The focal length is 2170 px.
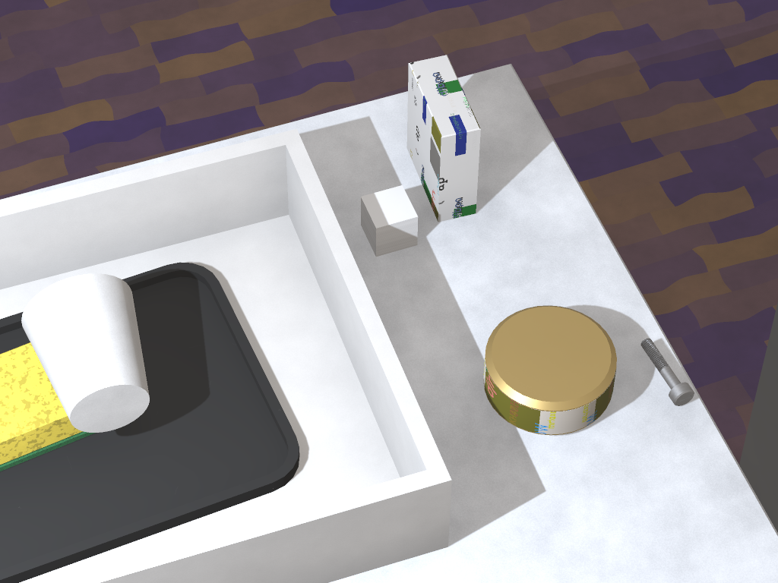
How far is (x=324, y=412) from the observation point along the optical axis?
140.6cm

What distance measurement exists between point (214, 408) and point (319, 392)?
6.9 centimetres

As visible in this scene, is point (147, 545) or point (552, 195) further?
point (552, 195)

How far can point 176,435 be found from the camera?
54.75 inches

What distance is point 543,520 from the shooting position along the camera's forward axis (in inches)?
53.52

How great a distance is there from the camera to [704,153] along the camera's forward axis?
252.8cm

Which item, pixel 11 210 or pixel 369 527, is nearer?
pixel 369 527

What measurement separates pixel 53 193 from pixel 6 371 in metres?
0.126

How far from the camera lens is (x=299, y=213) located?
4.825ft

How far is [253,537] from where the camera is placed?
126.2cm

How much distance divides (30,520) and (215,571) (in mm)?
143

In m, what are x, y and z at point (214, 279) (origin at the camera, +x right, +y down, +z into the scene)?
(-0.117, -0.008, 1.461)

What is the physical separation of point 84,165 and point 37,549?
1220 millimetres

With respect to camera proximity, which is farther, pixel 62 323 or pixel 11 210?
pixel 11 210

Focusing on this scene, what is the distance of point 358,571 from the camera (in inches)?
52.48

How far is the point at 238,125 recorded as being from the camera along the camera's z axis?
255.1cm

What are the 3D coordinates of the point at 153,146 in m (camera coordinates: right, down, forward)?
(-0.274, -0.169, 2.529)
